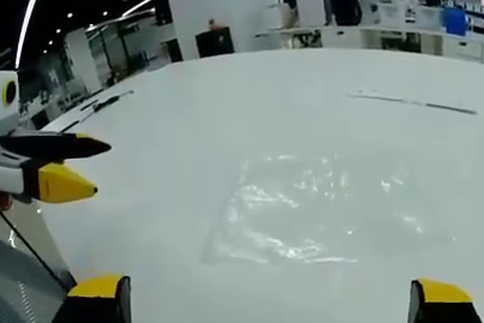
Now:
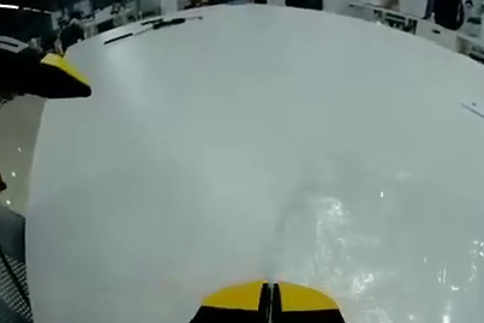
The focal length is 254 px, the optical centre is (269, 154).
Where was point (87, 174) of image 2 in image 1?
[101, 224]
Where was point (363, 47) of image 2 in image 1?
[267, 77]
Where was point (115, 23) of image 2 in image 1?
[48, 112]
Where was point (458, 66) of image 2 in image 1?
[352, 61]
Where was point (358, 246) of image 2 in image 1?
[277, 202]
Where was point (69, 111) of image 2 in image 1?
hidden
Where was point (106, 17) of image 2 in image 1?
[38, 108]
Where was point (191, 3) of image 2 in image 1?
[112, 74]
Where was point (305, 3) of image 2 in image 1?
[216, 47]
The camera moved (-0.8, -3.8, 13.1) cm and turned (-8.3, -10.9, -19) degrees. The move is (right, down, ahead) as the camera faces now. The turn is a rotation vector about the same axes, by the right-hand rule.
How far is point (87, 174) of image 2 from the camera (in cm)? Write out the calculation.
Same point in image 1: (101, 224)
Lens distortion: too large to triangulate
Estimated depth ≈ 20.2 cm
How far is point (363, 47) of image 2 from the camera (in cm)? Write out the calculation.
Same point in image 1: (267, 77)
Lens distortion: too large to triangulate
Estimated depth ≈ 55.5 cm
